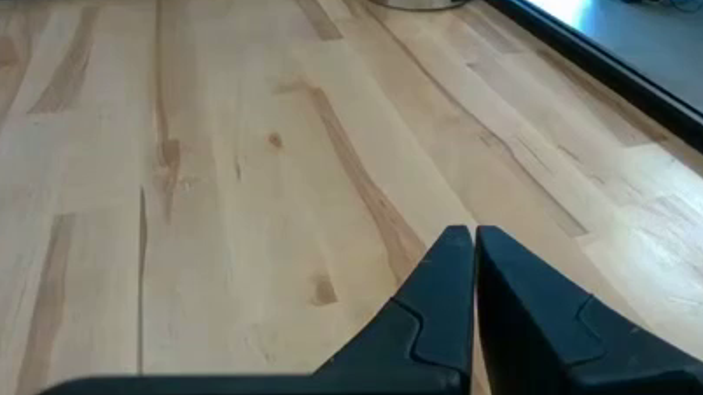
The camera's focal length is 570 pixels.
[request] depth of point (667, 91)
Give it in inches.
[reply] 15.9
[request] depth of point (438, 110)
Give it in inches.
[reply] 16.5
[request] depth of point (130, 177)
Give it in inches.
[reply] 14.3
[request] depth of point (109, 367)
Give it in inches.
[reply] 9.9
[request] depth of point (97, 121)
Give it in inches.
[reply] 16.5
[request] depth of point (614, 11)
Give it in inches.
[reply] 117.2
